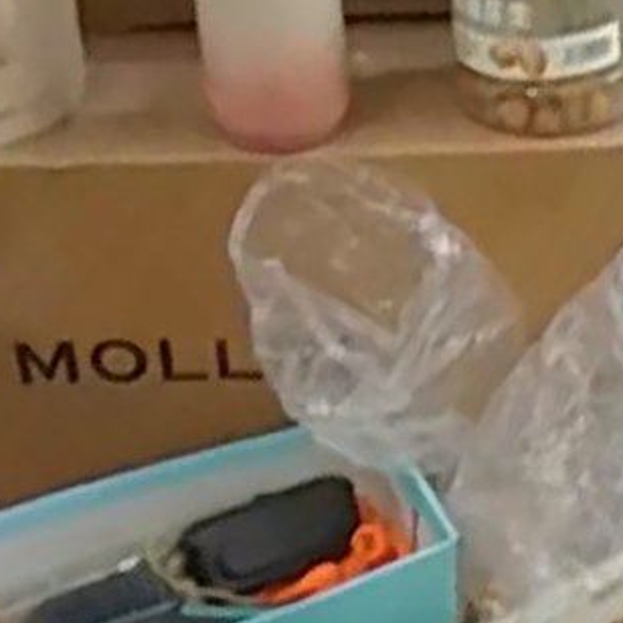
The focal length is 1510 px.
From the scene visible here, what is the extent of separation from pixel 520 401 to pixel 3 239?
1.109 feet

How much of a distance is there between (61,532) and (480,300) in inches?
11.22

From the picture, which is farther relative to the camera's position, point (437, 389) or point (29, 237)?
point (29, 237)

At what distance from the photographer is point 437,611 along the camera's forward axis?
0.85m

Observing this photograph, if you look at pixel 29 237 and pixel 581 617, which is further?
pixel 29 237

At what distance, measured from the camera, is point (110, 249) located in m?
0.98

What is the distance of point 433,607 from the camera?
2.783 feet

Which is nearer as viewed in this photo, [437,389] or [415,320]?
[415,320]

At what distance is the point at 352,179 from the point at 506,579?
0.835ft

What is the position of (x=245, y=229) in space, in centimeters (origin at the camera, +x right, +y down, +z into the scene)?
(-3.3, -4.1, 76.8)

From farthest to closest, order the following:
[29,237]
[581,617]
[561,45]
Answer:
[29,237] → [581,617] → [561,45]

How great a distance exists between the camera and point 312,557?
2.904ft

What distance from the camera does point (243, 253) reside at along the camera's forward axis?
77.5cm

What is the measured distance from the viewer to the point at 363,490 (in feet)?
2.97

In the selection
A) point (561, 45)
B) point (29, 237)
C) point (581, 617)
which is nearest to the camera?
point (561, 45)

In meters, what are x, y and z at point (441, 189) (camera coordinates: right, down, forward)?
(0.076, -0.071, 0.879)

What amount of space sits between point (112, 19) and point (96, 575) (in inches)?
12.77

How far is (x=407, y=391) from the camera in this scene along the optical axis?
811 mm

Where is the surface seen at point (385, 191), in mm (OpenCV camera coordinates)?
(38, -61, 769)

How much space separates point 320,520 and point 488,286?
0.19 meters

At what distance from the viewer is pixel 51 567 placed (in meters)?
0.89

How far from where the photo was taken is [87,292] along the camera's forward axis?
1.00 m

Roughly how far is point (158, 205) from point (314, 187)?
0.713ft
